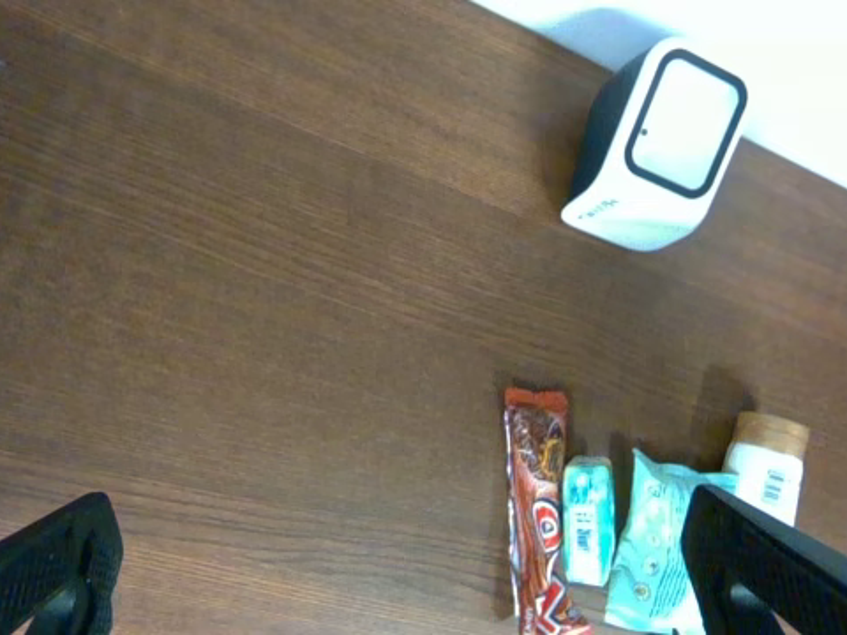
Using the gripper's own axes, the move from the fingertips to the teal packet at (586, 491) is 12.2cm to the right, 20.2cm down and 22.5cm forward.
